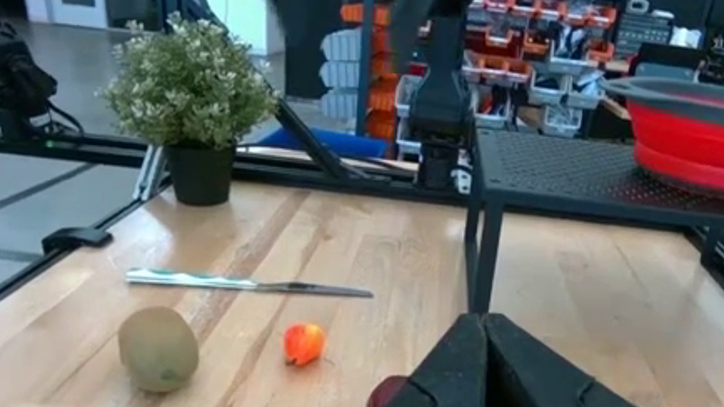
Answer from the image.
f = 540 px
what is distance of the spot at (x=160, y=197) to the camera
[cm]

72.6 centimetres.

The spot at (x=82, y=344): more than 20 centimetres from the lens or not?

Yes.

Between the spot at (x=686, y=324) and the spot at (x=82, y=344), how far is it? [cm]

54.5 centimetres.

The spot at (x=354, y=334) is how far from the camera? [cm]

46.2 centimetres.

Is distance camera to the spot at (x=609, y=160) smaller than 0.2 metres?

No.

